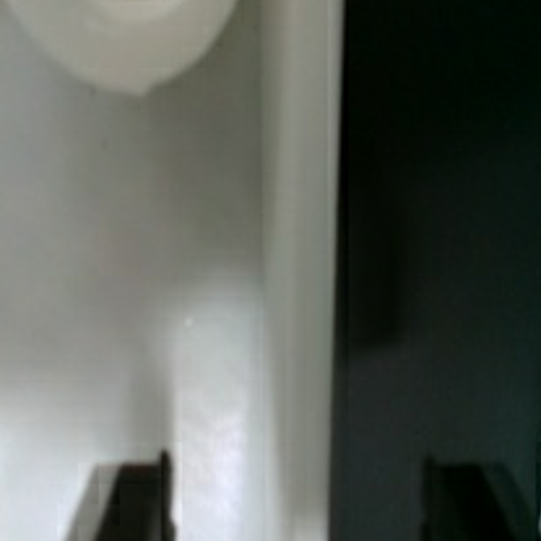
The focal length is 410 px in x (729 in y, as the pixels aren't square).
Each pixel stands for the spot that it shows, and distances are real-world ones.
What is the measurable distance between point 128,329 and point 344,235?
0.155 ft

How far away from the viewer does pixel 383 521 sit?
0.110 meters

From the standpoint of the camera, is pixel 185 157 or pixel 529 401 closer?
pixel 185 157

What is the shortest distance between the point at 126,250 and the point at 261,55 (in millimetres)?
34

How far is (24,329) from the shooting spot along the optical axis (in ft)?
0.262

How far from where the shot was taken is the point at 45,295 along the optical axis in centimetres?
7.9

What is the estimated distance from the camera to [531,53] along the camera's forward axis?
0.090 meters

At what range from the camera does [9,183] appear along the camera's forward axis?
0.074m

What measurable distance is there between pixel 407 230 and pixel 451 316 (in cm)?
1.9

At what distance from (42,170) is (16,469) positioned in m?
0.037

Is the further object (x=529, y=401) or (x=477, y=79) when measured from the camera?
(x=529, y=401)

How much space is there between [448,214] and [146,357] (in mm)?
70

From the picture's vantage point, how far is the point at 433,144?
0.297 feet

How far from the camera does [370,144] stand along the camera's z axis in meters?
0.088

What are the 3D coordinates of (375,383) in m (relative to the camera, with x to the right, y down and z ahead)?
(0.026, 0.016, 0.101)

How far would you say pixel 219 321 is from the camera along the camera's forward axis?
88 millimetres

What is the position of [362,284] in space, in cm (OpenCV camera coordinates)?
(2.1, 0.2, 9.4)

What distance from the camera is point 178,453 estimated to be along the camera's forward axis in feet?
0.303

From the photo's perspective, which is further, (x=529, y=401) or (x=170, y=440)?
(x=529, y=401)

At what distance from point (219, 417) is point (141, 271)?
1.01 inches

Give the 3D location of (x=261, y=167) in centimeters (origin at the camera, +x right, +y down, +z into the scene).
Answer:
(-0.2, -1.2, 8.2)
